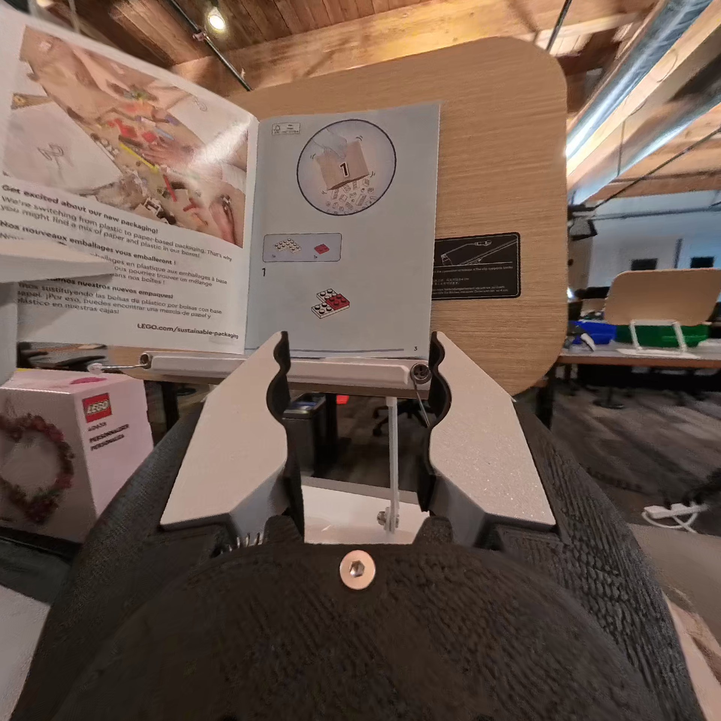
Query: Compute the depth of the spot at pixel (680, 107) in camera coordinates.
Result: about 2.72 meters
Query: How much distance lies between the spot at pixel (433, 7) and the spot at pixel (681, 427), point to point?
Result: about 3.96 meters
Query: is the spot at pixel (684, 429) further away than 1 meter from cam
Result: yes
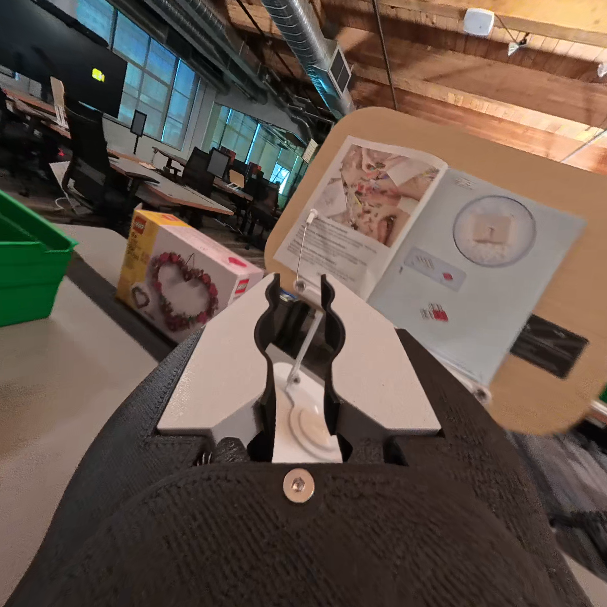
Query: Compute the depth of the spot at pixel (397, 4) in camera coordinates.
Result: about 2.63 meters
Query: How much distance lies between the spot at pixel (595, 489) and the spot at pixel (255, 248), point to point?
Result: about 4.67 meters
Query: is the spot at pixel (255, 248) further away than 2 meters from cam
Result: yes
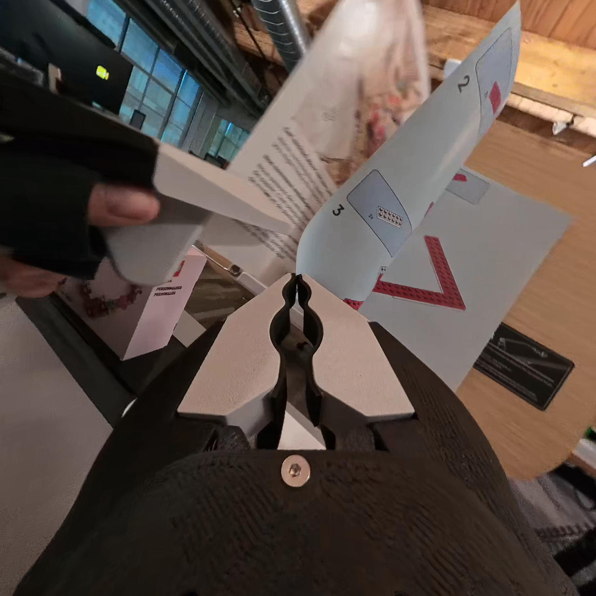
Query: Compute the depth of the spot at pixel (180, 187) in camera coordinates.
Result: about 0.09 meters
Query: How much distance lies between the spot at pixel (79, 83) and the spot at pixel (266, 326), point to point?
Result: about 6.58 meters
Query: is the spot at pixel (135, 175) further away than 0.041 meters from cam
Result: yes
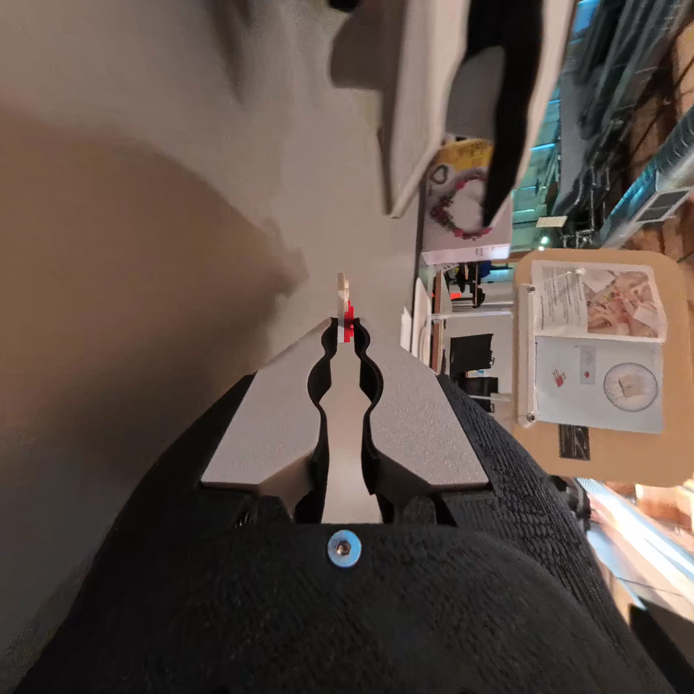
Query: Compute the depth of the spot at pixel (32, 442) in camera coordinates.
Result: about 0.07 meters
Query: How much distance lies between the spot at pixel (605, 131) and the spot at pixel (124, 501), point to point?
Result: about 7.61 meters
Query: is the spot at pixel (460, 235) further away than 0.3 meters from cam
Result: yes
